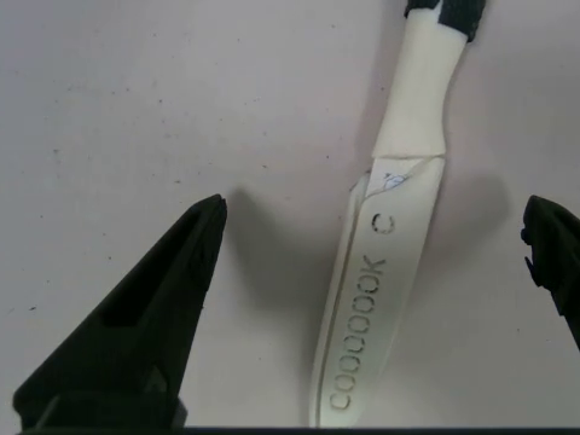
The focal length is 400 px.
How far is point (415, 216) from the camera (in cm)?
12.6
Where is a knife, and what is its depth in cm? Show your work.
Pixel: (392, 261)
Opposite edges: (349, 199), (430, 221)
Size in the image = √((430 - 349)² + (221 - 199)²) = 84 px
Actual size ≈ 2.6 cm
Distance = focal length × actual size / size in the image = 400 × 2.6 / 84 = 12.4 cm
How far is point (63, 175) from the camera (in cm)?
12.2
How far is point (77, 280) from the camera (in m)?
0.13
